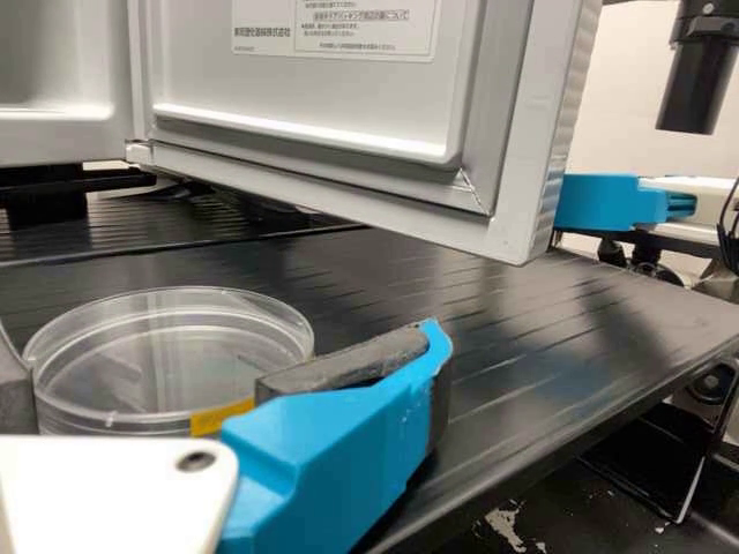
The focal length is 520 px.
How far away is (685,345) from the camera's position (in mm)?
256

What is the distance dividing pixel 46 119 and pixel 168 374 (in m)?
0.288

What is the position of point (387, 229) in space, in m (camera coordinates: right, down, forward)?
(0.012, -0.024, 0.270)

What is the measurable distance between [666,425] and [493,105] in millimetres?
265

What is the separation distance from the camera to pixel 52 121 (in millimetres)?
379

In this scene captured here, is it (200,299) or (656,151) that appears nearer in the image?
(200,299)

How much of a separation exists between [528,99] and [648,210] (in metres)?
0.114

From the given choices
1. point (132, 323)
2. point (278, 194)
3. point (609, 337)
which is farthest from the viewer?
point (278, 194)

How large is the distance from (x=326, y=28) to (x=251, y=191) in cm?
11.4

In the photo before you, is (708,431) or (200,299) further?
(708,431)

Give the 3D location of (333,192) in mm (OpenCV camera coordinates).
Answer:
(-18, -46, 291)

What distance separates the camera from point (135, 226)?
1.273 feet

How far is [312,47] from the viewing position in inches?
10.96

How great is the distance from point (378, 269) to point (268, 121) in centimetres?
11.3

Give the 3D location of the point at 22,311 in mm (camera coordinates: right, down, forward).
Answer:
(-156, 17, 238)

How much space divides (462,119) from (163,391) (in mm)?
161

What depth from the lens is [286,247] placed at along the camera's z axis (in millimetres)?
366

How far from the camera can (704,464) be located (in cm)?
33.9

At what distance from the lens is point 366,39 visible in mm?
253

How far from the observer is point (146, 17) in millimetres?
383

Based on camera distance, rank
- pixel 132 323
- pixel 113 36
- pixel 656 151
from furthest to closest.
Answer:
pixel 656 151
pixel 113 36
pixel 132 323

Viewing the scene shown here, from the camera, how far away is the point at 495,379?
8.22 inches

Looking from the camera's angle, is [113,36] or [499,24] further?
[113,36]
